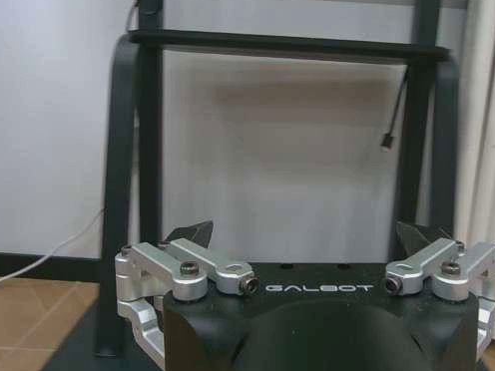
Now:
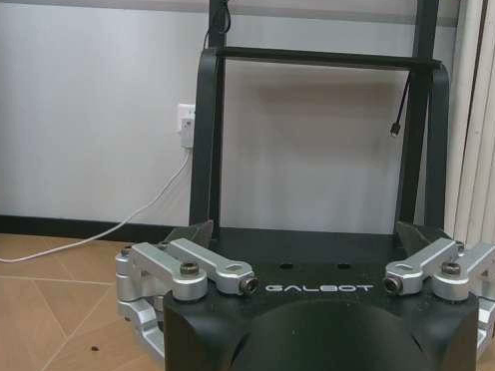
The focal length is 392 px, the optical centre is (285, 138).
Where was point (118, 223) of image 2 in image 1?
[41, 257]
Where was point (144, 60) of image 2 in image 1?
[66, 52]
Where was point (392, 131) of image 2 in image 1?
[384, 144]
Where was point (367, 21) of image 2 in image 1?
[352, 1]
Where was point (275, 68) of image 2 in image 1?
[234, 62]
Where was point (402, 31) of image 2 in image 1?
[397, 14]
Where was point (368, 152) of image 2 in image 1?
[354, 168]
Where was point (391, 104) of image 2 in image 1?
[383, 108]
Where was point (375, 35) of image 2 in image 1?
[362, 19]
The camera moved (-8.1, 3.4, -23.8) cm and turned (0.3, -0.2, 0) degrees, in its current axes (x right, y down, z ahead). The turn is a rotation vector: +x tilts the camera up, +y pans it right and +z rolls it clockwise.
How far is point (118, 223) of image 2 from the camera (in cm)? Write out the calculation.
Same point in image 1: (41, 257)
Lens distortion: small
Without the rotation = (41, 257) rotated by (-0.3, 0.2, 0) degrees = (43, 259)
Parallax in x = 43 - 118 = -75 px
Pixels from centre = 43 - 285 = -242 px
Depth = (focal length * move right - pixels from centre * move ahead) / parallax = (392 * (-8.1) - (-242) * (-23.8)) / (-75) = (-3175.2 - 5759.6) / (-75) = -8934.8 / (-75) = 119.1 cm
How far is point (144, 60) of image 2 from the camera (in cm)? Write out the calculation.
Same point in image 1: (66, 52)
Lens distortion: small
Without the rotation = (66, 52) rotated by (-0.3, 0.2, 0) degrees = (68, 54)
Parallax in x = 68 - 144 = -76 px
Pixels from centre = 68 - 285 = -217 px
Depth = (focal length * move right - pixels from centre * move ahead) / parallax = (392 * (-8.1) - (-217) * (-23.8)) / (-76) = (-3175.2 - 5164.6) / (-76) = -8339.8 / (-76) = 109.7 cm
